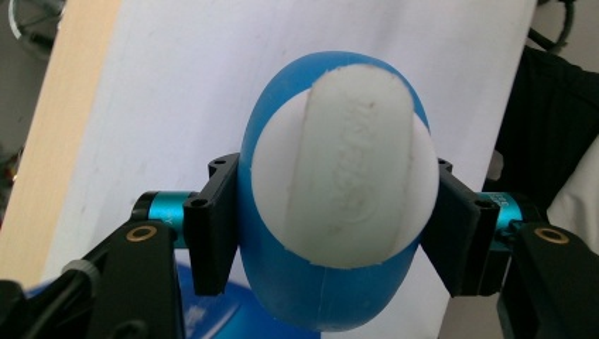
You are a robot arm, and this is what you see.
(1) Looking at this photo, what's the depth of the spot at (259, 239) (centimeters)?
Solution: 8.7 cm
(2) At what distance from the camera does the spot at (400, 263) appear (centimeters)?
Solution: 8.8 cm
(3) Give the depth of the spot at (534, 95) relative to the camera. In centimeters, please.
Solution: 48.1 cm
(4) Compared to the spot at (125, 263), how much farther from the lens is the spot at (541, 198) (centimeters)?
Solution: 40.8 cm
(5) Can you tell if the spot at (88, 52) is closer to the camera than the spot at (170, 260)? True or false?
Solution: false
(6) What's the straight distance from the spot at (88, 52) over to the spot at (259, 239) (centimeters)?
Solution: 47.5 cm
